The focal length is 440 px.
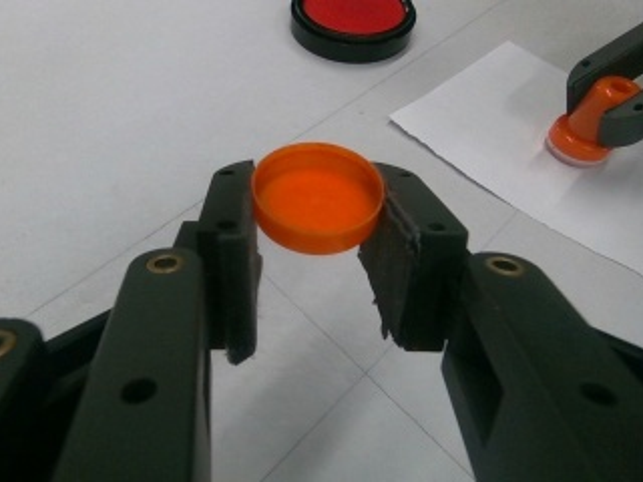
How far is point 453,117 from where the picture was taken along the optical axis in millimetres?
216

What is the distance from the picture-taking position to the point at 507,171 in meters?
0.200

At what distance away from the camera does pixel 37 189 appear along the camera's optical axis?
6.65 inches

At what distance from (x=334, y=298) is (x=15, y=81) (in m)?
0.192

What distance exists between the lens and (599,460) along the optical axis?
0.044 metres

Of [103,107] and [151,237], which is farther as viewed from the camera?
[103,107]

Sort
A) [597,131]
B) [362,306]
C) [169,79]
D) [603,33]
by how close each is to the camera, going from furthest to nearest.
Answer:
[603,33]
[169,79]
[597,131]
[362,306]

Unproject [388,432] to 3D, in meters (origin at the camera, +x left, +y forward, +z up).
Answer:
(-0.020, 0.134, -0.058)

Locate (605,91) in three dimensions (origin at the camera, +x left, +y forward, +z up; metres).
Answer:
(-0.112, 0.183, 0.060)

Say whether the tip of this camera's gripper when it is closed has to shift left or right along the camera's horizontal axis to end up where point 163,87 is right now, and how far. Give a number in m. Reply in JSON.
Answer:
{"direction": "left", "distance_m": 0.073}

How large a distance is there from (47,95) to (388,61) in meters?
0.175

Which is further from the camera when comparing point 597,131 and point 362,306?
point 597,131

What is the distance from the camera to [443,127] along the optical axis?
0.694 ft

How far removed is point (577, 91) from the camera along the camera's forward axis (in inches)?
7.61

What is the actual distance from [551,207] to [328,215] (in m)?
0.143

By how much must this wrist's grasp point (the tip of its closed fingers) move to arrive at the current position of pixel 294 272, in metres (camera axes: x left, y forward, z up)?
(0.005, 0.053, -0.016)

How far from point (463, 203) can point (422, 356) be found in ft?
0.232

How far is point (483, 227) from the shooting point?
18.1 cm

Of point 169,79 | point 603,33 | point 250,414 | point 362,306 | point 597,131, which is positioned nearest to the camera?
point 250,414

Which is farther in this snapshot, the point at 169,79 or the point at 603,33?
the point at 603,33

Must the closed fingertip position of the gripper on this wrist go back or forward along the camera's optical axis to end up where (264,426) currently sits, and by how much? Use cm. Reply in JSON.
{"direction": "forward", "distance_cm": 2.3}

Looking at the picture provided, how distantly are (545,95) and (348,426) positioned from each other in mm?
195

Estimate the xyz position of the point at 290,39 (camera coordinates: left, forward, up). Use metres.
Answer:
(0.018, 0.241, 0.112)

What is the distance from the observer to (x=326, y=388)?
139 mm

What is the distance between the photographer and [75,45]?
223 millimetres

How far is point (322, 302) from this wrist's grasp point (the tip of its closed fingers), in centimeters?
5.5
